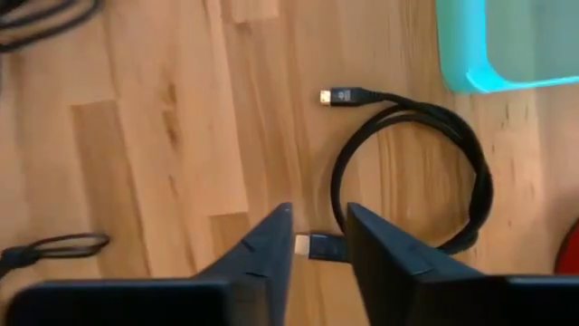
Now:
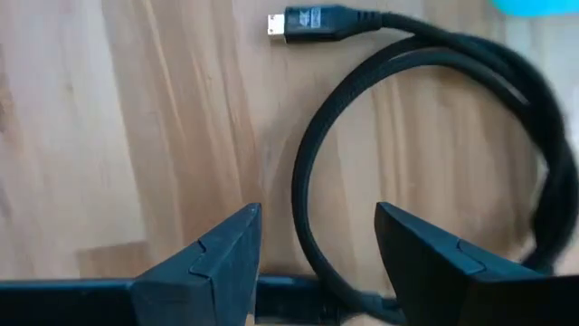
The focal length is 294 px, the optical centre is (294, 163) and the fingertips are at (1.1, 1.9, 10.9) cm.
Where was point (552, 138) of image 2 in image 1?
[478, 161]
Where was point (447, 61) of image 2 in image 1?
[418, 118]
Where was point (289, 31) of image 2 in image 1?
[332, 101]
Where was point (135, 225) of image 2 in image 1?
[242, 202]
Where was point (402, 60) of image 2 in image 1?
[393, 117]
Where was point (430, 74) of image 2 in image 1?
[410, 125]
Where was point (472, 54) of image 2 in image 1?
[433, 114]
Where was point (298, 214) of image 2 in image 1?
[334, 199]
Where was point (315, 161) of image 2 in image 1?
[343, 173]
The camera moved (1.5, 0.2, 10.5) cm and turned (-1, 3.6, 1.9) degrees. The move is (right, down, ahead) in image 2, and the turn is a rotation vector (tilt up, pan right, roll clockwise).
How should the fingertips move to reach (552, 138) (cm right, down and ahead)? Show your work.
Match in image 1: (478, 161)
Lens distortion: small
Corrected for the turn = (478, 161) rotated by (1, -3.6, -1.9) degrees = (453, 150)
Disparity in x = 453 - 552 = -99 px
Pixels from centre = 453 - 294 = 159 px
Depth = (focal length * move right - pixels from centre * move ahead) / disparity = (294 * 1.5 - 159 * 10.5) / (-99) = (441 - 1669.5) / (-99) = -1228.5 / (-99) = 12.4 cm
Right of the camera = (x - centre x) * depth / focal length = (552 - 294) * 12.4 / 294 = 10.9 cm
Down from the camera = (y - centre y) * depth / focal length = (138 - 163) * 12.4 / 294 = -1.1 cm
From the fingertips = (right, down, depth) - fingertips = (10.9, -1.1, 12.4) - (1.1, 1.9, 10.9) = (9.8, -3.0, 1.5) cm
Between the fingers? no
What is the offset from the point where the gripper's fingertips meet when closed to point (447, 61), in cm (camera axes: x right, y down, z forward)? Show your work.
Match in image 1: (418, 118)
Lens distortion: small
Corrected for the turn = (418, 118) rotated by (1, -3.6, -1.9) degrees = (396, 110)
Disparity in x = 396 - 447 = -51 px
Pixels from centre = 396 - 294 = 102 px
Depth = (focal length * move right - pixels from centre * move ahead) / disparity = (294 * 1.5 - 102 * 10.5) / (-51) = (441 - 1071) / (-51) = -630 / (-51) = 12.4 cm
Right of the camera = (x - centre x) * depth / focal length = (447 - 294) * 12.4 / 294 = 6.5 cm
Down from the camera = (y - centre y) * depth / focal length = (61 - 163) * 12.4 / 294 = -4.3 cm
From the fingertips = (right, down, depth) - fingertips = (6.5, -4.3, 12.4) - (1.1, 1.9, 10.9) = (5.4, -6.2, 1.5) cm
Between the fingers? no
